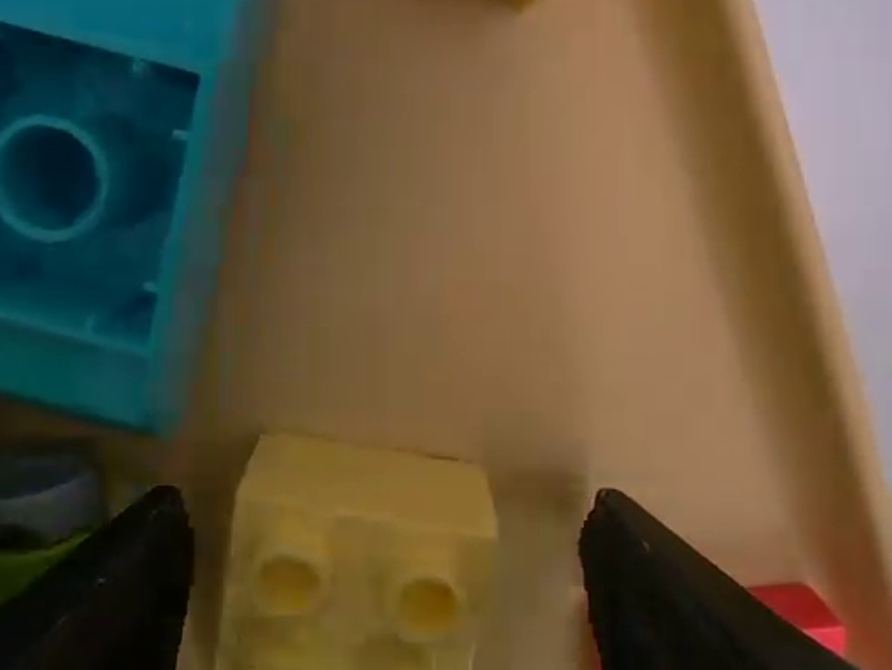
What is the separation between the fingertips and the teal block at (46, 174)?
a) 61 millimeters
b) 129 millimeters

a

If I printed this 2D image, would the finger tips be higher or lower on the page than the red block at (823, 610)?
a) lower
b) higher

b

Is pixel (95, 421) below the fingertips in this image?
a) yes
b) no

b

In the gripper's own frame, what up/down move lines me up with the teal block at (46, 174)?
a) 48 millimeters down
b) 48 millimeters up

b

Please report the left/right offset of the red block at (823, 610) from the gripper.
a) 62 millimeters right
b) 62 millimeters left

a

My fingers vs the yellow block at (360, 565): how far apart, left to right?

3 millimeters left

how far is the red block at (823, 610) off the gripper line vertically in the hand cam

14 millimeters down

